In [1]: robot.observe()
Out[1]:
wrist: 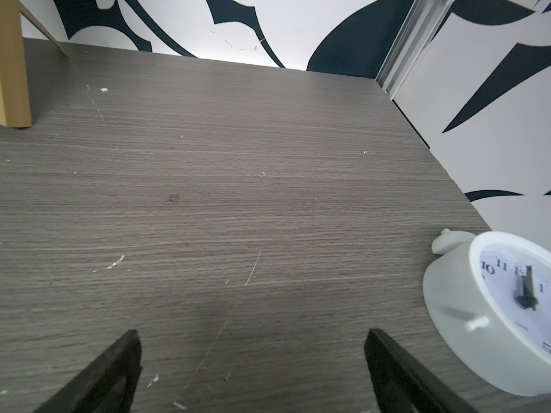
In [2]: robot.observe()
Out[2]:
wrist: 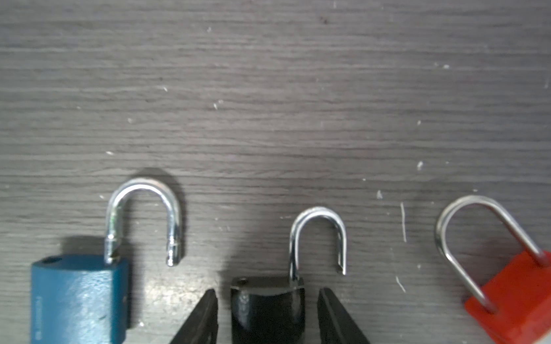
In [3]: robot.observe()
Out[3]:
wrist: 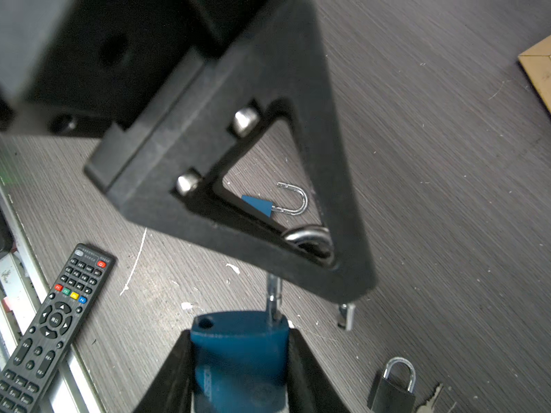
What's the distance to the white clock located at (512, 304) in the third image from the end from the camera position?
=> ~15.5 cm
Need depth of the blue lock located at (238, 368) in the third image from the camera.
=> ~8.1 cm
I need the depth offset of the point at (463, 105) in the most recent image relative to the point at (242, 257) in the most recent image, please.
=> ~23.1 cm
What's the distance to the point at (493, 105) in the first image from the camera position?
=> ~31.2 cm
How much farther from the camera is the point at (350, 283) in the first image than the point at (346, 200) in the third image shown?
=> 10.8 cm
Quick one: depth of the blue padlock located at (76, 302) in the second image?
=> ~8.9 cm
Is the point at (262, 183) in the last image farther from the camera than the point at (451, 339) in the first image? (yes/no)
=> Yes
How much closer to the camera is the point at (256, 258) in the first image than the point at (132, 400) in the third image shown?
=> 3.5 cm
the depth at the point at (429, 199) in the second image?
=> ~10.1 cm
